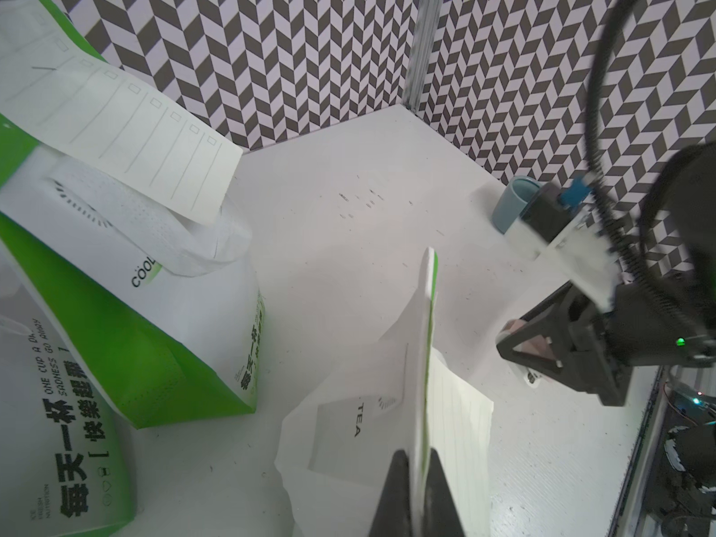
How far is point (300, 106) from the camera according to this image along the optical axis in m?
0.58

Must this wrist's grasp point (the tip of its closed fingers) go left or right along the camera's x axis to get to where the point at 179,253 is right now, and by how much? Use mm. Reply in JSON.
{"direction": "left", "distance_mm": 120}

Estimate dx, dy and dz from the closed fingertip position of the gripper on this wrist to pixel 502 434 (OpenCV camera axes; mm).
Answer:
(157, 127, 235)

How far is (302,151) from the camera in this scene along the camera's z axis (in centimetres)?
57.8

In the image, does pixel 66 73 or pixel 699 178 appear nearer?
pixel 699 178

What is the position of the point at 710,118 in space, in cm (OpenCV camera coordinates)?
(51.3, -21.0, 38.3)

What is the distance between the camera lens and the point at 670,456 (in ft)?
1.03

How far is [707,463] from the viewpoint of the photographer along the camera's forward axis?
272 mm

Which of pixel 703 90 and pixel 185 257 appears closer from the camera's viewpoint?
pixel 185 257

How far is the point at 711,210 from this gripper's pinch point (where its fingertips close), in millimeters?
160

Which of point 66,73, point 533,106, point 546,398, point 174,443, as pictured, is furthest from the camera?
point 533,106

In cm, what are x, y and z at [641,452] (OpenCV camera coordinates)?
(36.2, 22.0, 32.5)

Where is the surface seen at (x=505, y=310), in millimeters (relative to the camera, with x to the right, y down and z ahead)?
(223, 60, 424)

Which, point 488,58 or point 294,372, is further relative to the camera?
point 488,58

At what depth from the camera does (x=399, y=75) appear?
27.21 inches

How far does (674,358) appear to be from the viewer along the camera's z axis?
164 mm

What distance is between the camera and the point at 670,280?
15.7 centimetres

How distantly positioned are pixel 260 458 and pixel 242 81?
47.7 centimetres

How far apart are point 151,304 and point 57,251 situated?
4.5 cm

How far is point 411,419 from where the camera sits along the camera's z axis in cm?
8.3

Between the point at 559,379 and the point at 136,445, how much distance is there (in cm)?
37.8

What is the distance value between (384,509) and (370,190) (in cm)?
51.1

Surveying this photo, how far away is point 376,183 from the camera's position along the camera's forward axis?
1.824ft

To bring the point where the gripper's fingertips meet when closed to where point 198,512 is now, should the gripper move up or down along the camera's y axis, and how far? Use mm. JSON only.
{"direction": "down", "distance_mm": 142}

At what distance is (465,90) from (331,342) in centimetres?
60.1

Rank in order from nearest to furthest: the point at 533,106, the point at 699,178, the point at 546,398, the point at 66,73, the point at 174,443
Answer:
the point at 699,178, the point at 66,73, the point at 174,443, the point at 546,398, the point at 533,106

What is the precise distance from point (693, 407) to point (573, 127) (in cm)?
47.0
